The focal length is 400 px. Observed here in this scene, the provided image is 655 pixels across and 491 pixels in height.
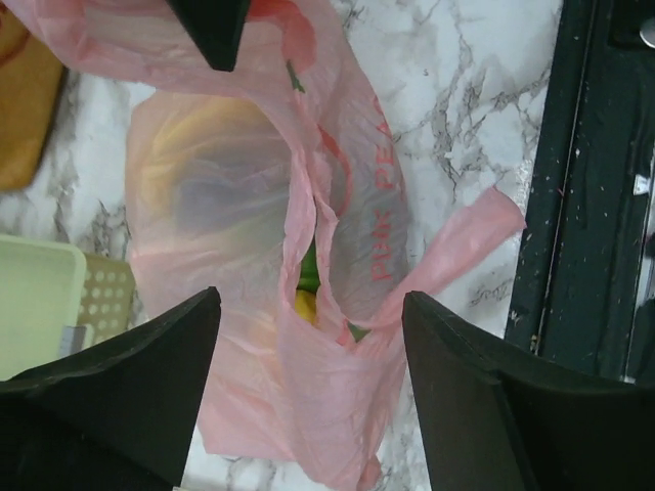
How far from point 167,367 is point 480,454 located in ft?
0.25

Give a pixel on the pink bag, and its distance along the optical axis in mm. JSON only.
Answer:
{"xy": [226, 205], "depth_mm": 327}

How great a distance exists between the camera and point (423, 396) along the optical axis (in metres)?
0.13

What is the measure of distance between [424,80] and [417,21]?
0.06m

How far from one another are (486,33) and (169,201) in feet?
1.06

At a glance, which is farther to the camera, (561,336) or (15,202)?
(15,202)

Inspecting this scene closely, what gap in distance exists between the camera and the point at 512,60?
0.36 meters

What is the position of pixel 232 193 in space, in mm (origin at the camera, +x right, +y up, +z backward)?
(-79, 46, -326)

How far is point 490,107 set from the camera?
0.36m

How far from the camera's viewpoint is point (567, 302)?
329mm

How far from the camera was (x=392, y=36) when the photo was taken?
384mm

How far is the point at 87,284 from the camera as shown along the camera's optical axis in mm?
329

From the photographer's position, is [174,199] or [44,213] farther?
[44,213]

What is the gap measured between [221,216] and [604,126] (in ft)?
1.09

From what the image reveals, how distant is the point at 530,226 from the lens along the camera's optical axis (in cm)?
34.2

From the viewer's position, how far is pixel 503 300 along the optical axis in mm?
337

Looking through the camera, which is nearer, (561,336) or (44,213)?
(561,336)

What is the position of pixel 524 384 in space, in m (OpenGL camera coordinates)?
(0.031, -0.021, -0.064)
